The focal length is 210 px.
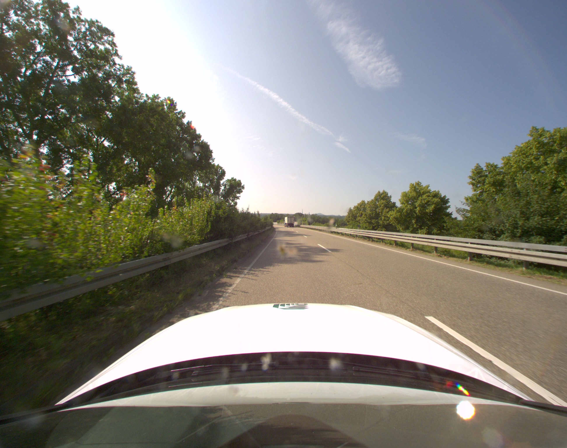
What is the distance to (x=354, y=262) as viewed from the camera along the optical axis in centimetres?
814

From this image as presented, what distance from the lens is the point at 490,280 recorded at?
5.50m

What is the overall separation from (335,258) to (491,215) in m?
7.36

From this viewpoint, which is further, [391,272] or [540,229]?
[540,229]

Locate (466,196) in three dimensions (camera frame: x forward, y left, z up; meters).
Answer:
(17.32, -14.62, 2.12)

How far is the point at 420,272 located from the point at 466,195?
1573 cm

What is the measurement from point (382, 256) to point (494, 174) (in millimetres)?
13838

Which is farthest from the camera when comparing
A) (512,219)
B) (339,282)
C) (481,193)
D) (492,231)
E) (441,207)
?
(441,207)

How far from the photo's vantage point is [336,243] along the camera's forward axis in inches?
634

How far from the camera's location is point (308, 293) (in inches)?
182

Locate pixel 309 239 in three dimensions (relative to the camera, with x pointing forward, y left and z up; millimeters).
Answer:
(19625, -2056, -1539)

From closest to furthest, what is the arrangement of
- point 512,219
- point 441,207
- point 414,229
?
point 512,219 < point 441,207 < point 414,229

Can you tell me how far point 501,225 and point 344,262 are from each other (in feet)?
22.3

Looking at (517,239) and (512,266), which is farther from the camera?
(517,239)

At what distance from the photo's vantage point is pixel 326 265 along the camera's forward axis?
7626 millimetres

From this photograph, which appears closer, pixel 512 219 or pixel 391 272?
pixel 391 272

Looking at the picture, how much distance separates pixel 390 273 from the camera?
20.4 ft

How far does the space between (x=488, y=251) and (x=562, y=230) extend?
9.09 ft

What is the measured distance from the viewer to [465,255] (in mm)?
9309

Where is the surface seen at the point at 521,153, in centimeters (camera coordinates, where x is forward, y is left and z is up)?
(1531, -1687, 496)

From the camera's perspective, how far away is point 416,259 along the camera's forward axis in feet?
28.8

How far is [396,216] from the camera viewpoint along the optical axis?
94.8ft

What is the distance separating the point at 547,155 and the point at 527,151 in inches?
49.5
